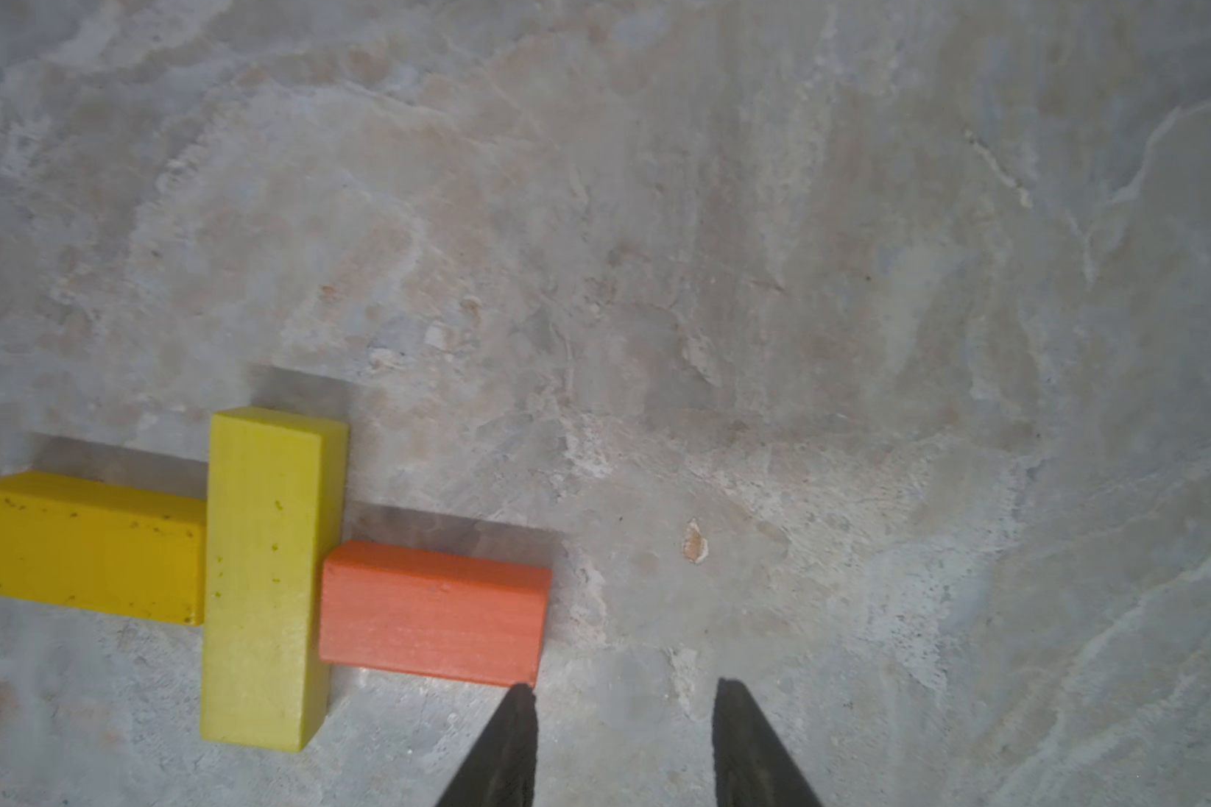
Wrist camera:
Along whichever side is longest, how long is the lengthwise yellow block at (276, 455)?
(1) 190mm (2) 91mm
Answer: 2
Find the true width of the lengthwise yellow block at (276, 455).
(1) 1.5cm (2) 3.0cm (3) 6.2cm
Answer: 2
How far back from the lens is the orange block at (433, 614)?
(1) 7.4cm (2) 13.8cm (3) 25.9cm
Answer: 2
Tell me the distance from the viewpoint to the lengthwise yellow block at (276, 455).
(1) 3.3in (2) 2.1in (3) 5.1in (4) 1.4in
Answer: 3
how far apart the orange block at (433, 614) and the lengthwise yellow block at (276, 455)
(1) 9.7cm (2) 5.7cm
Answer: 2
